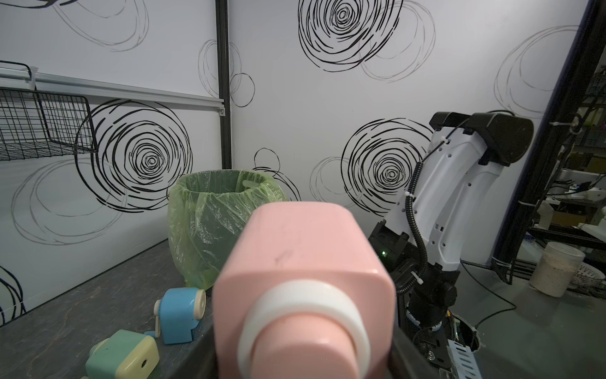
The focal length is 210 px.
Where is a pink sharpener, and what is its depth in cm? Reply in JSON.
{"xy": [304, 291], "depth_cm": 6.2}
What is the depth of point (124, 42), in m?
0.53
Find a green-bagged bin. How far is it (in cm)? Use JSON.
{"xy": [213, 199], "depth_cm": 39.1}
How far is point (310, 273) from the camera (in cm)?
6.5
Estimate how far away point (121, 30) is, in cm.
52.3
